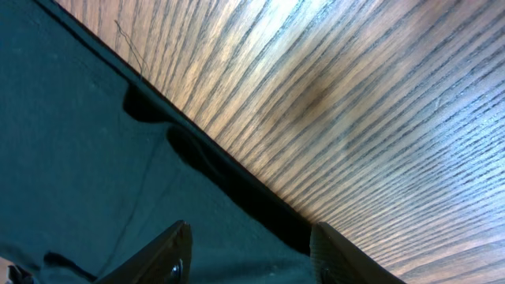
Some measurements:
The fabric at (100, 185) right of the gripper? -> no
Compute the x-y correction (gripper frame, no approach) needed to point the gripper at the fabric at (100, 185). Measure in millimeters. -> 140 millimetres left; 65 millimetres down
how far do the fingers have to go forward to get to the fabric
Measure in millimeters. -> 125 millimetres
